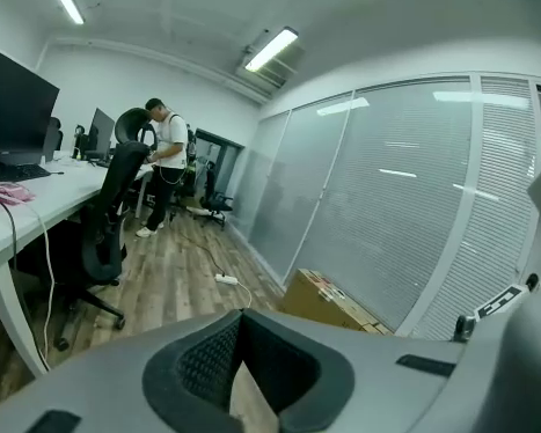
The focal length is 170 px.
[INFO] the point at <299, 130> depth estimate: 2.49 m
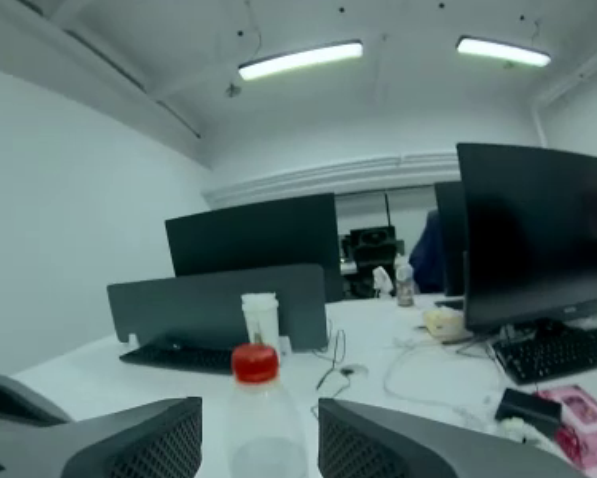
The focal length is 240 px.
[INFO] the point at <357, 115> depth estimate: 3.15 m
